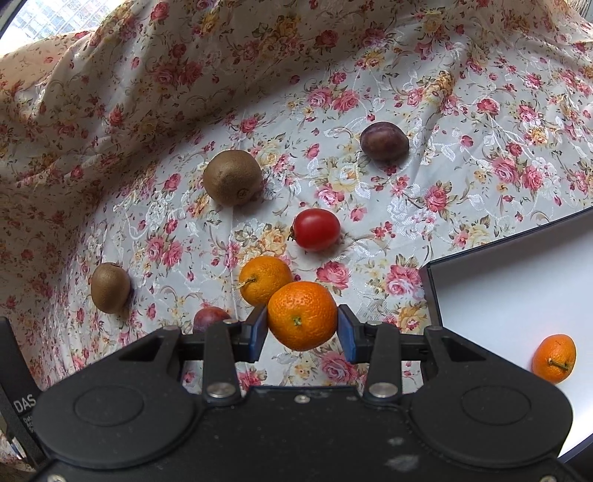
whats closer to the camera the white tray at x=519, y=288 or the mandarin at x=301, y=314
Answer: The mandarin.
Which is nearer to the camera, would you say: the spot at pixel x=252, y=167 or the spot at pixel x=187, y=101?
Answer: The spot at pixel x=252, y=167.
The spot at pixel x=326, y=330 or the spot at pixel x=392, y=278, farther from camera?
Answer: The spot at pixel x=392, y=278.
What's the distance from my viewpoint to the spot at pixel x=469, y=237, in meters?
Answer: 0.198 m.
